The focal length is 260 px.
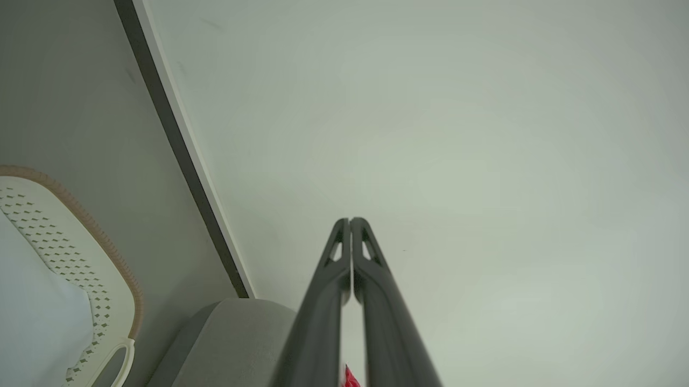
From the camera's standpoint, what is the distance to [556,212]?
70.8 cm

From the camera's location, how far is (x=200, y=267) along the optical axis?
2.524 ft

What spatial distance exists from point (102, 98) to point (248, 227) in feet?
1.481

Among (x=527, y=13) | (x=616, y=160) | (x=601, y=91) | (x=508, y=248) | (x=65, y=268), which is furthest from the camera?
(x=508, y=248)

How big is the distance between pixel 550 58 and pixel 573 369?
1345mm

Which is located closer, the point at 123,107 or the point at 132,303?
the point at 132,303

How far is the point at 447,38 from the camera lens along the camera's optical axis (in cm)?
50.9

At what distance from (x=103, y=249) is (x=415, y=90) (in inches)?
24.17

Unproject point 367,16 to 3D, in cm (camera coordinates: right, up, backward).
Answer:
(4.5, 36.2, -49.6)

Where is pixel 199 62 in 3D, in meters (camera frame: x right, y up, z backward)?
(-0.311, 0.309, -0.556)

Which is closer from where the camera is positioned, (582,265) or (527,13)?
(527,13)

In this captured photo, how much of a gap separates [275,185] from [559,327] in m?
1.158

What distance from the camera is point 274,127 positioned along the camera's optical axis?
62.5 cm

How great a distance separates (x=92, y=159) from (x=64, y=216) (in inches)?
8.45

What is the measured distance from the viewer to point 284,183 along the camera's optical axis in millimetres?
704

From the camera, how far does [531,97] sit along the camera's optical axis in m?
0.557

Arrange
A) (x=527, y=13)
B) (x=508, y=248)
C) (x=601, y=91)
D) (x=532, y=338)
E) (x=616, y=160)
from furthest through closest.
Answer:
(x=532, y=338), (x=508, y=248), (x=616, y=160), (x=601, y=91), (x=527, y=13)

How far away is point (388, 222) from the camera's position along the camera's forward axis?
0.755 m

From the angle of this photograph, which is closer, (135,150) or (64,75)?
(64,75)

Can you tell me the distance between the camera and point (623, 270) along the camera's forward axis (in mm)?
803

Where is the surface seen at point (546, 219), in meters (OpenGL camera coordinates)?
(0.563, -0.041, -0.721)

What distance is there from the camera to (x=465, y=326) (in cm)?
98.9

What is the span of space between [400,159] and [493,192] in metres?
0.268
